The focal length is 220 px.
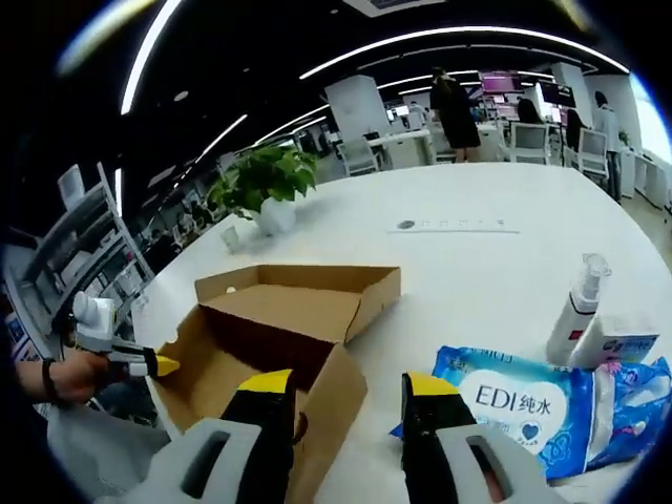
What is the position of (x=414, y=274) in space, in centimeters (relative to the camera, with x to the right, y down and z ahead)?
(10.8, 0.8, 34.2)

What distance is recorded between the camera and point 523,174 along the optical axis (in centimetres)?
54.0

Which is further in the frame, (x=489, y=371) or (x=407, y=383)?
(x=489, y=371)

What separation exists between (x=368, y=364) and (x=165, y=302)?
2.699ft

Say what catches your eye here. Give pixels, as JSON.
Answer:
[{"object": "white spray bottle", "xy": [578, 305]}]

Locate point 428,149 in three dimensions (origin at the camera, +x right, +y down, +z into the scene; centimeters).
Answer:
(119.2, -173.1, 271.8)

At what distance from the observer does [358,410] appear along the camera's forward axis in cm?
19.5

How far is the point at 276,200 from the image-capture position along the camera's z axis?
2.022 ft

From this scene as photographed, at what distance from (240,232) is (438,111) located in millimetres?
2497

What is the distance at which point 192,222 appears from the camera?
191.96 inches

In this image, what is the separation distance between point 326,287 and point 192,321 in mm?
243

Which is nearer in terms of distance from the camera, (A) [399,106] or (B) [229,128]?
(B) [229,128]

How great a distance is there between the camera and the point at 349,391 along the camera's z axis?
0.180 metres

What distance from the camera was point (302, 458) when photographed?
0.121 m

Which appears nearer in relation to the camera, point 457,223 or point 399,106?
point 457,223

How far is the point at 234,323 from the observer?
10.96 inches

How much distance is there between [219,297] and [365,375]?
11.27 inches

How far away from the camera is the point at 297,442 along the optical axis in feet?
0.395
